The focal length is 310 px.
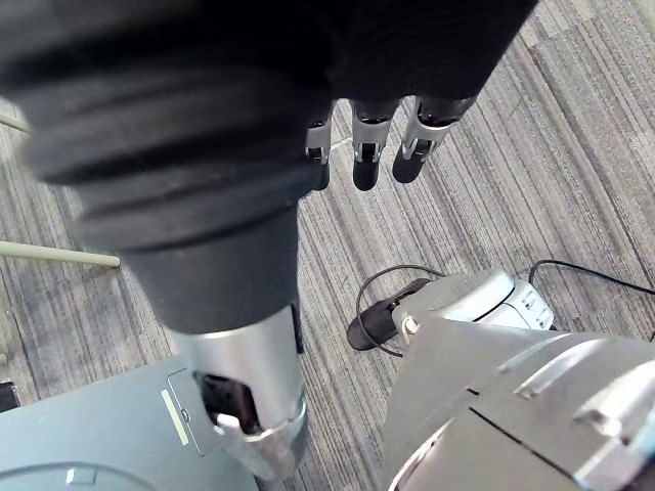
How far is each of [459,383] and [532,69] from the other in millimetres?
627

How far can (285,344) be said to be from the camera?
0.226ft

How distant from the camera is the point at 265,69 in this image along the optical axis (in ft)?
0.148

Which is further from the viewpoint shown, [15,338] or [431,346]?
[15,338]

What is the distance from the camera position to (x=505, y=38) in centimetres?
6.2

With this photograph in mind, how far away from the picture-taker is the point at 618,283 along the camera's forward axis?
0.495m

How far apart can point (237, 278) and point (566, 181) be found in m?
0.643

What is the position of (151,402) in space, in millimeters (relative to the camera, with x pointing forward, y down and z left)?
(467, 217, 246)

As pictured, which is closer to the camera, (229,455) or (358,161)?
(358,161)

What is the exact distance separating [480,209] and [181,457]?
2.053ft

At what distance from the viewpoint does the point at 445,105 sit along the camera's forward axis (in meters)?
0.099

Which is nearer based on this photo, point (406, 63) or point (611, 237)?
point (406, 63)

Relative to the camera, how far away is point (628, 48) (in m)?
0.498

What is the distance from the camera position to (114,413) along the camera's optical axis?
1.341ft

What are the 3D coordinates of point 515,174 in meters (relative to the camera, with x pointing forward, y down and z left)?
(0.534, -0.143, -0.342)

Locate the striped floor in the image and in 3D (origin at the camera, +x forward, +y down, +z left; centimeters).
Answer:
[532,153], at (52.9, -17.6, -36.8)

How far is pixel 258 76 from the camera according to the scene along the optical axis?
4.5 centimetres

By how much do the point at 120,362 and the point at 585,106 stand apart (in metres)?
1.014
